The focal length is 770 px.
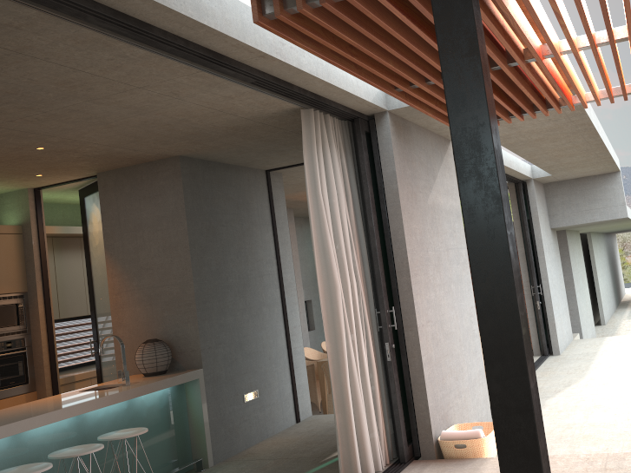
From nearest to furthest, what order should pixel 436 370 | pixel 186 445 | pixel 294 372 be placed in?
1. pixel 436 370
2. pixel 186 445
3. pixel 294 372

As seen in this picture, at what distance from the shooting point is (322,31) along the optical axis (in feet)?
12.6

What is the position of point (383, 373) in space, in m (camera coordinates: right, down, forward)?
(0.58, 1.17, 6.58)

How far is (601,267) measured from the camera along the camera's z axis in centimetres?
2597

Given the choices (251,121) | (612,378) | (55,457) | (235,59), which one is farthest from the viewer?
(612,378)

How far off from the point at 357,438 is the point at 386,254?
1609 millimetres

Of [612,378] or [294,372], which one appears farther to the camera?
[612,378]

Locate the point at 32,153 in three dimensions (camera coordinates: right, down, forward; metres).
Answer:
(-2.38, -0.71, 6.56)

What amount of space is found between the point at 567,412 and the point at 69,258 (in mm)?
6111

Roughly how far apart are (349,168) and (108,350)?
3527mm

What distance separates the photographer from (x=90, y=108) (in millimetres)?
5334

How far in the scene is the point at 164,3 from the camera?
364 centimetres

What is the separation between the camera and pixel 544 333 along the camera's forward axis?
1391 cm

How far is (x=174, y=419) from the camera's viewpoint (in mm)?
7136

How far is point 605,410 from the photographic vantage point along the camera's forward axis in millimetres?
8727

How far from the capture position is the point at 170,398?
280 inches

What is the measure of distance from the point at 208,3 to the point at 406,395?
12.6 ft

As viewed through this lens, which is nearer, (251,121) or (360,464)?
(360,464)

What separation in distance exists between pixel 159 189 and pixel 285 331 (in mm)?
2399

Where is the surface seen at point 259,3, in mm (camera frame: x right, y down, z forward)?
(-257, -1067, 3476)

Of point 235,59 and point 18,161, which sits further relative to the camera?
point 18,161

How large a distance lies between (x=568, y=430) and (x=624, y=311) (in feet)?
73.2

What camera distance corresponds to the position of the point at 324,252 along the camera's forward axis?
601 centimetres
